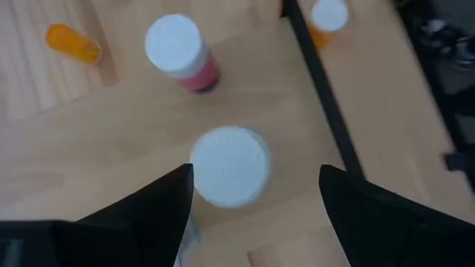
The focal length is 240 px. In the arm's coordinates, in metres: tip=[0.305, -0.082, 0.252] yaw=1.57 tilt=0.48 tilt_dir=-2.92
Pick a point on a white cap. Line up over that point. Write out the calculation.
White cap: pixel (231, 165)
Where the gripper would land: (262, 175)
Offset right in the picture ≈ -0.016 m
Offset up in the picture ≈ 0.005 m
Picture right, in the arm's axes = (cos(yaw), sin(yaw)) = (cos(1.57), sin(1.57)) = (0.001, 1.000)
Picture up, in the arm's axes = (-sin(yaw), cos(yaw)) = (-1.000, 0.001)
Move = offset right × picture right + offset up × picture up = -0.016 × (0.001, 1.000) + 0.005 × (-1.000, 0.001) = (-0.005, -0.016) m
Goal = tip + move = (0.305, -0.082) + (-0.005, -0.016) = (0.300, -0.098) m
Length of the move = √((-0.005)² + (-0.016)²) = 0.017 m
Already lined up (within 0.02 m)? 0.017 < 0.02, so yes
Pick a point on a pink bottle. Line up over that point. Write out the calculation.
Pink bottle: pixel (182, 51)
Where the gripper would land: (262, 175)
Offset right in the picture ≈ -0.051 m
Offset up in the picture ≈ 0.079 m
Picture right, in the arm's axes = (cos(yaw), sin(yaw)) = (cos(1.57), sin(1.57)) = (0.001, 1.000)
Picture up, in the arm's axes = (-sin(yaw), cos(yaw)) = (-1.000, 0.001)
Move = offset right × picture right + offset up × picture up = -0.051 × (0.001, 1.000) + 0.079 × (-1.000, 0.001) = (-0.079, -0.051) m
Goal = tip + move = (0.305, -0.082) + (-0.079, -0.051) = (0.226, -0.133) m
Length of the move = √((-0.079)² + (-0.051)²) = 0.094 m
Already lined up (within 0.02 m)? 0.094 ≥ 0.02, so no
